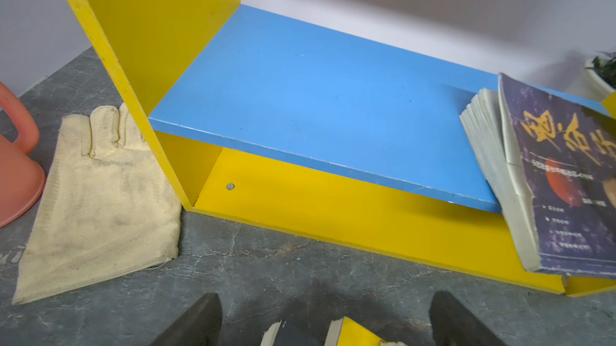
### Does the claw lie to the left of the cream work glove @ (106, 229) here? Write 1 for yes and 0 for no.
0

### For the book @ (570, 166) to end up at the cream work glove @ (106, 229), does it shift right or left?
Left.

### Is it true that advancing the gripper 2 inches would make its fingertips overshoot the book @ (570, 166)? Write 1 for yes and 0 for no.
0

